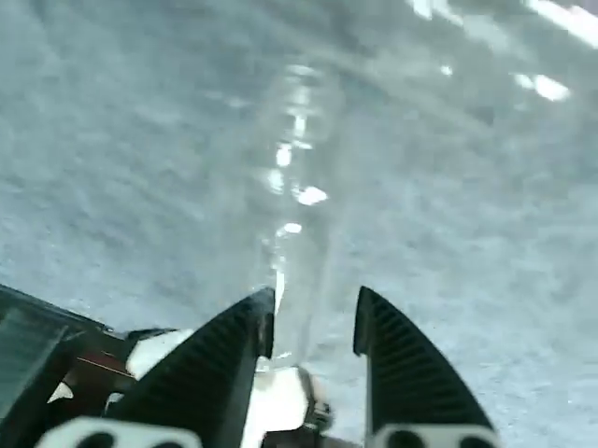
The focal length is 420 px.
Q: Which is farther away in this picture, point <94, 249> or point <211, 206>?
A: point <94, 249>
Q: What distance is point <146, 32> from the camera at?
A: approx. 115 millimetres
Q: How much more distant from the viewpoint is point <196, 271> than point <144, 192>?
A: approx. 28 millimetres
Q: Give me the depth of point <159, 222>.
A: approx. 170 millimetres
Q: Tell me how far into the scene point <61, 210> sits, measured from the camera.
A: approx. 178 millimetres
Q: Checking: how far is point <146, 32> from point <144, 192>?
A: approx. 63 millimetres
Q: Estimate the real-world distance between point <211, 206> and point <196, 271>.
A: approx. 44 millimetres
